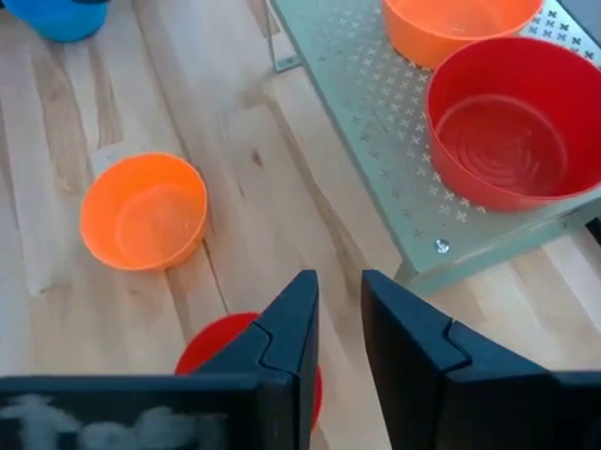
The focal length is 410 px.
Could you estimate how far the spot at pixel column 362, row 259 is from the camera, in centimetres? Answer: approximately 40.2 centimetres
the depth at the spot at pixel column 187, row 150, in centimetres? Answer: approximately 46.1 centimetres
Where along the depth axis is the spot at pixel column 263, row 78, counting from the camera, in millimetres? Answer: approximately 495 millimetres
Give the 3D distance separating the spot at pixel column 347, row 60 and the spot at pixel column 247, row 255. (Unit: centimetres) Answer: approximately 20.4 centimetres
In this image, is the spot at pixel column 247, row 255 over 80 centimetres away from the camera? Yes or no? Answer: no
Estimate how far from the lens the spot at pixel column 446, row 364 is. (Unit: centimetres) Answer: approximately 6.1 centimetres
